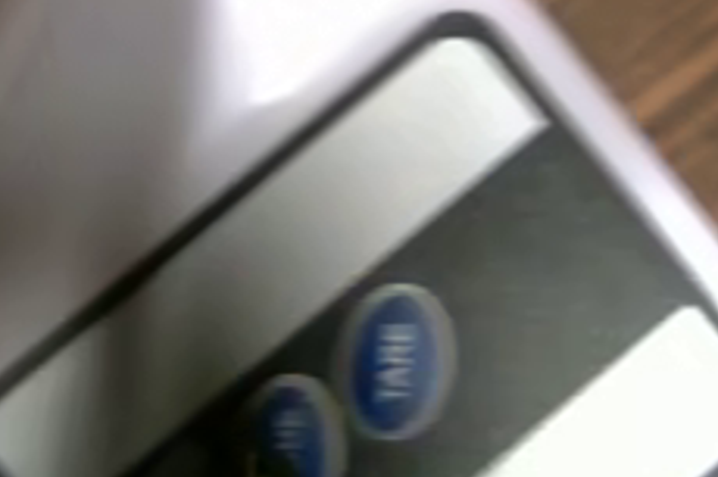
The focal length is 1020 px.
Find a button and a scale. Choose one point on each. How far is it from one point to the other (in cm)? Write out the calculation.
Button: pixel (401, 350), depth ≈ 10.3 cm
Scale: pixel (316, 207), depth ≈ 10.2 cm
Difference across the image ≈ 1.7 cm
Depth difference = 10.3 - 10.2 = 0.1 cm
Straight-line distance = √(difference across the image² + depth difference²) = √(1.7² + 0.1²) = 1.7 cm
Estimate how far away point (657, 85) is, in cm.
12.1
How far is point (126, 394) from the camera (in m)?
0.10
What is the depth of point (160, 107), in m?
0.10
